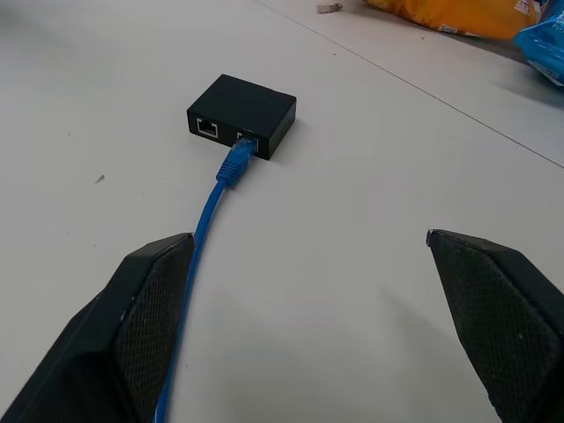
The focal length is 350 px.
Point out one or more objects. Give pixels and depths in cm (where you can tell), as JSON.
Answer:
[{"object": "blue Ethernet cable", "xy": [205, 221]}, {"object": "small black box", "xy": [243, 112], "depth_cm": 20.5}]

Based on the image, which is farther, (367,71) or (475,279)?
(367,71)

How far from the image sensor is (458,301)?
0.087 metres

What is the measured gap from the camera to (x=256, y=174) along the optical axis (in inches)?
7.82

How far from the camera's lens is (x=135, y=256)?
0.076m

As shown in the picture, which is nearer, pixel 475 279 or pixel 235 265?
pixel 475 279

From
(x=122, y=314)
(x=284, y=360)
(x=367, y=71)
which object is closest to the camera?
(x=122, y=314)

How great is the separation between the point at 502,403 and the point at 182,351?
0.096m

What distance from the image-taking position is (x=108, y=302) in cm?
6.4

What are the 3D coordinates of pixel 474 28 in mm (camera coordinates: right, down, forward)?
(193, -179, 338)

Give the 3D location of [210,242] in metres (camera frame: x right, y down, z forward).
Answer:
(-0.031, 0.015, 0.163)

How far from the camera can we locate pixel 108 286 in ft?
0.221

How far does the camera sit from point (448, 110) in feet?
0.877

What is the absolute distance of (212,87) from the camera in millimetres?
218

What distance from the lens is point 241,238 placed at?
0.166 metres

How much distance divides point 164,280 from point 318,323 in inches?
2.98

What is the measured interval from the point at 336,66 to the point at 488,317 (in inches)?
10.59

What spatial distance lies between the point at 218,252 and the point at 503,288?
11.5cm
